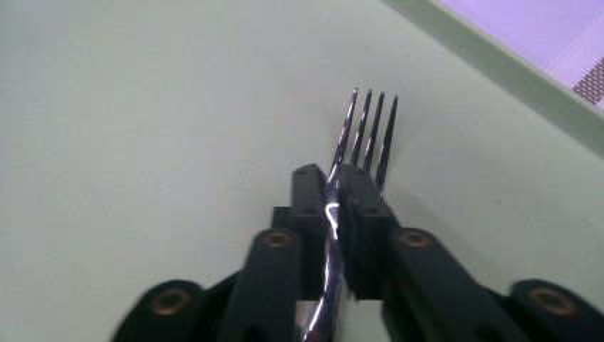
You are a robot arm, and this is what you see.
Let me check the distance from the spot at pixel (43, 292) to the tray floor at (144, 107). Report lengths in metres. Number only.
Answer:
0.101
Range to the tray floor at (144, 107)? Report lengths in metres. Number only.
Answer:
0.164
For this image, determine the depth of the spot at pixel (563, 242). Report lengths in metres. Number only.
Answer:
0.122
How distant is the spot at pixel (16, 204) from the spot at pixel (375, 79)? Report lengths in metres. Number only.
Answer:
0.194
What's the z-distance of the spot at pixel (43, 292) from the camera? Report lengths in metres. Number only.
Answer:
0.145
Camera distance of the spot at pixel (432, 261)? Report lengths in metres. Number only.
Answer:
0.062
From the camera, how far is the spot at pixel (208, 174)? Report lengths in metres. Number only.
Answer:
0.149
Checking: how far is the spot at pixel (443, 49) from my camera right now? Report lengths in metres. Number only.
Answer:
0.148
